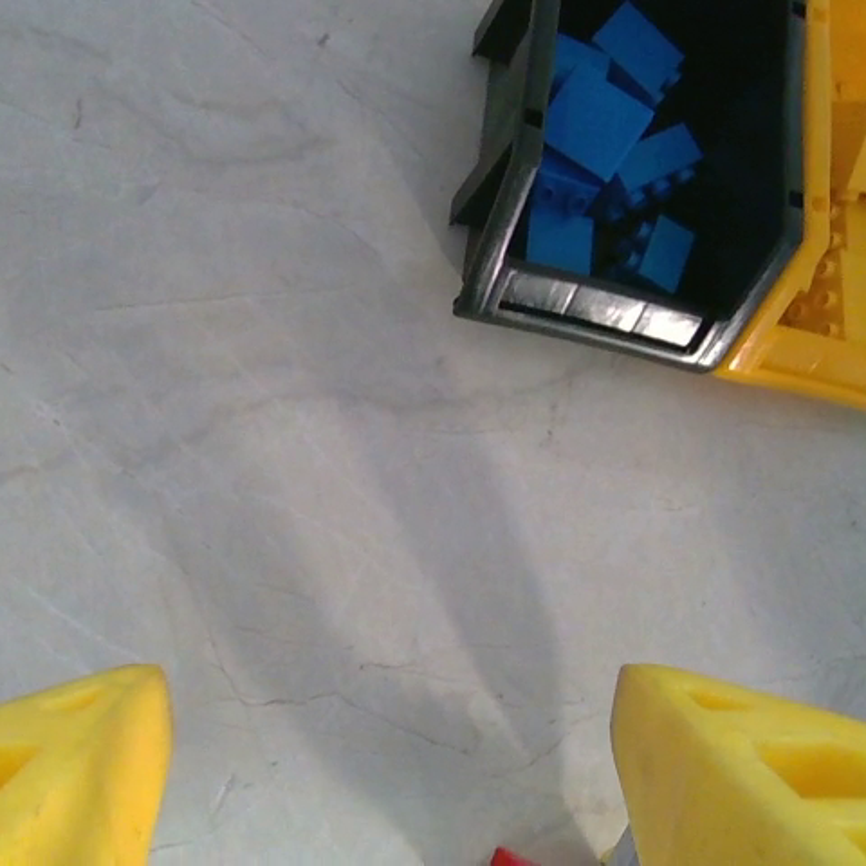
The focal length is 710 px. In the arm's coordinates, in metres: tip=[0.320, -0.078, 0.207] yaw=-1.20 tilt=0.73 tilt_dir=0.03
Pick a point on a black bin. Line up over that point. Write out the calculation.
Black bin: at (596, 311)
Going straight down, the gripper lands at: (247, 637)
Gap right in the picture ≈ 0.131 m
Gap up in the picture ≈ 0.127 m
Picture right, in the arm's axes = (cos(yaw), sin(yaw)) = (cos(-1.20), sin(-1.20)) = (0.362, -0.932)
Picture up, in the arm's axes = (-sin(yaw), cos(yaw)) = (0.932, 0.362)
Move = gap right * picture right + gap up * picture up = 0.131 * (0.362, -0.932) + 0.127 * (0.932, 0.362) = (0.166, -0.076) m
Goal = tip + move = (0.320, -0.078) + (0.166, -0.076) = (0.486, -0.154) m
Length of the move = sqrt(0.166^2 + (-0.076)^2) = 0.183 m
Lined up to begin with (within 0.02 m)? 0.183 >= 0.02, so no
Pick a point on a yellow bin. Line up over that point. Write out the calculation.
Yellow bin: at (848, 361)
Going straight down, the gripper lands at: (247, 637)
Gap right in the picture ≈ 0.253 m
Gap up in the picture ≈ 0.114 m
Picture right, in the arm's axes = (cos(yaw), sin(yaw)) = (cos(-1.20), sin(-1.20)) = (0.362, -0.932)
Picture up, in the arm's axes = (-sin(yaw), cos(yaw)) = (0.932, 0.362)
Move = gap right * picture right + gap up * picture up = 0.253 * (0.362, -0.932) + 0.114 * (0.932, 0.362) = (0.198, -0.195) m
Goal = tip + move = (0.320, -0.078) + (0.198, -0.195) = (0.518, -0.273) m
Length of the move = sqrt(0.198^2 + (-0.195)^2) = 0.278 m
Lined up to begin with (within 0.02 m)? 0.278 >= 0.02, so no
